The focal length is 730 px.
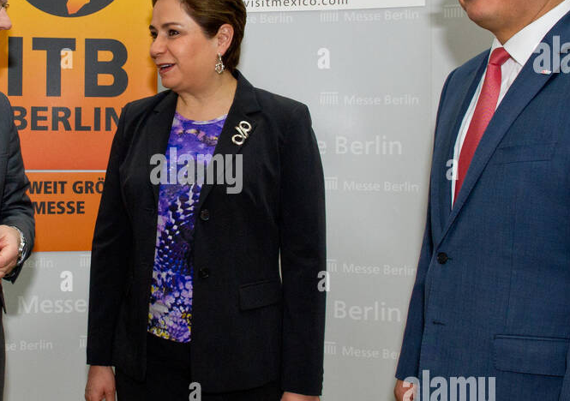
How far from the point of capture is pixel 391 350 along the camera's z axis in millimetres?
3351

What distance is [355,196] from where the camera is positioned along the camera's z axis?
3.39 m

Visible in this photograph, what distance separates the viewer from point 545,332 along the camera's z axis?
1.62 metres

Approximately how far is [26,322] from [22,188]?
45.5 inches

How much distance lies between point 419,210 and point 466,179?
1602 millimetres

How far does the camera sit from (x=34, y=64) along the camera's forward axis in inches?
125

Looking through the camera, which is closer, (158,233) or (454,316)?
(454,316)

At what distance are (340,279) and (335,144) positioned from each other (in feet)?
2.04

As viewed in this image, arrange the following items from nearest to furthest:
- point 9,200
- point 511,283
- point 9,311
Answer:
point 511,283
point 9,200
point 9,311

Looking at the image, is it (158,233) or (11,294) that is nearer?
(158,233)

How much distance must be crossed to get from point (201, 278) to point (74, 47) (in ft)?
5.12

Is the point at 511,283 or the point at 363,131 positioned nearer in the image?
the point at 511,283

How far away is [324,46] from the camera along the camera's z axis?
3388mm

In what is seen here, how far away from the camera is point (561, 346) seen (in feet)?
5.27

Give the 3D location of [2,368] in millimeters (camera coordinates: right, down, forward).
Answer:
(-837, 498, 2079)

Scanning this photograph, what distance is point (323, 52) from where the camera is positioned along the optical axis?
11.1ft

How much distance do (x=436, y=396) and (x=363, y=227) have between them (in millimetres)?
1691

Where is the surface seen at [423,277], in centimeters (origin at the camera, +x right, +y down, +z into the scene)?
(37, 21, 203)

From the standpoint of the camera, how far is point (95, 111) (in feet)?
10.7

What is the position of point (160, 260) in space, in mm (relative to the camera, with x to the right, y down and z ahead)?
(-392, 191, 2271)

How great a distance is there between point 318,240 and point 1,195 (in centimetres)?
99

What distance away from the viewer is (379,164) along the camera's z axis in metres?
3.38

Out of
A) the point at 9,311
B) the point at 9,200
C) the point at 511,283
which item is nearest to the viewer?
the point at 511,283
